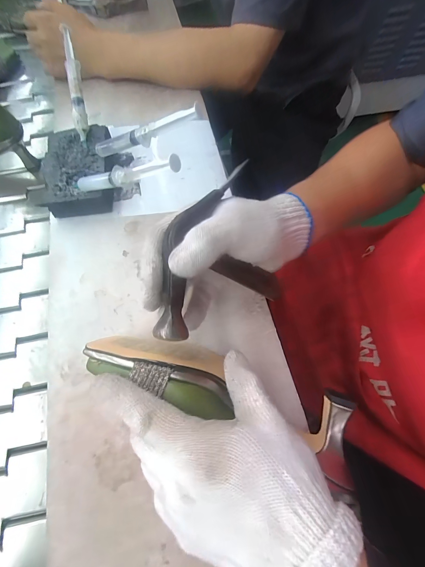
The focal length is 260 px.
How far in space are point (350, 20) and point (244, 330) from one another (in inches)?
27.45

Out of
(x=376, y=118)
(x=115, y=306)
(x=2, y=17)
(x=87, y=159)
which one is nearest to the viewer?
(x=115, y=306)

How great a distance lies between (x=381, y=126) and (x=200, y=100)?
0.949 feet

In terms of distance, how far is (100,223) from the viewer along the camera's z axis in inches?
13.37

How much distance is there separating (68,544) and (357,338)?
15.23 inches

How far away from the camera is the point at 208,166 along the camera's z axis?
1.250ft

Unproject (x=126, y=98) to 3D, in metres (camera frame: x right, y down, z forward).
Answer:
(-0.146, -0.311, 0.419)

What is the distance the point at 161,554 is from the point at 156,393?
0.151 m

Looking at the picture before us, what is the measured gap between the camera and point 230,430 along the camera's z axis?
0.565 feet

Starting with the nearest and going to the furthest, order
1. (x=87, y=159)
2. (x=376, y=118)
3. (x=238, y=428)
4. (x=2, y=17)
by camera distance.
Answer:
(x=238, y=428) → (x=87, y=159) → (x=2, y=17) → (x=376, y=118)

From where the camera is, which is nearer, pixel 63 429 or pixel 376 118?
pixel 63 429

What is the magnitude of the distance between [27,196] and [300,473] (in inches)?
20.40

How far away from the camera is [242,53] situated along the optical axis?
0.398 meters

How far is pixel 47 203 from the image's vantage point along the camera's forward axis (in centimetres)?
30.9

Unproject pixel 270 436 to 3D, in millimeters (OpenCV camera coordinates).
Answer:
(37, 99, 173)

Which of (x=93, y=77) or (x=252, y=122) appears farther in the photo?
(x=252, y=122)

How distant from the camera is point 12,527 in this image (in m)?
0.270

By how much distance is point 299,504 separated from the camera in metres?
0.152

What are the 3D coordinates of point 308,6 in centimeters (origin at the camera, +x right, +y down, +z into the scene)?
(16.2, -46.8, 43.0)

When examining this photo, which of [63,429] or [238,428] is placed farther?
[63,429]

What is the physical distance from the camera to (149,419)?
0.560 feet

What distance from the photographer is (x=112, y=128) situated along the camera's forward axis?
0.402m

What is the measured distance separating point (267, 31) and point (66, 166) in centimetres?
36.0
